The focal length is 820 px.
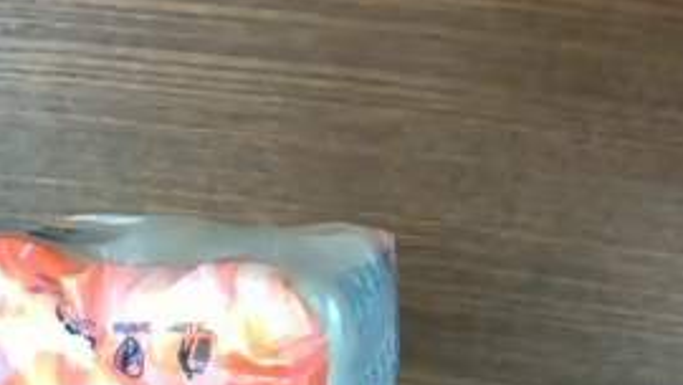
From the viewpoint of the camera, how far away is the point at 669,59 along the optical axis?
185mm

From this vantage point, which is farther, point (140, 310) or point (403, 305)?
point (403, 305)

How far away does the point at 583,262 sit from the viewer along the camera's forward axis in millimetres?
185

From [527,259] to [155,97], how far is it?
0.090 m

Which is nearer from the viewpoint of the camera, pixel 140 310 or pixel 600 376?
pixel 140 310

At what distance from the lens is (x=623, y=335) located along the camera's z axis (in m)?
0.185

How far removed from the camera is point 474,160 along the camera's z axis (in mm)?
185

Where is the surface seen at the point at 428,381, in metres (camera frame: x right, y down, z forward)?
(0.019, 0.043, 0.185)

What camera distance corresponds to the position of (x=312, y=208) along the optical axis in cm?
18.4

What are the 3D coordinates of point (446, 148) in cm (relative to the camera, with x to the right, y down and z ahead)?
(2.3, -0.9, 18.5)

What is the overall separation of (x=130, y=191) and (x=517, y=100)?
0.088 m

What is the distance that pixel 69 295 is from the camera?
96mm

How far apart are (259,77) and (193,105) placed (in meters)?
0.016

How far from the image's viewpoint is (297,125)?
185 mm

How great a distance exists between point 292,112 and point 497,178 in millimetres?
47

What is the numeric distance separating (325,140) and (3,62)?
76 millimetres

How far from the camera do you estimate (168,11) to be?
0.605 ft

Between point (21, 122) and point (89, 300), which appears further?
point (21, 122)

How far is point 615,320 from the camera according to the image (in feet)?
0.607

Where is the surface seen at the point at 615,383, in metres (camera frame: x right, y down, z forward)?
(0.061, 0.043, 0.185)

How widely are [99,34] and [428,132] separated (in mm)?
77
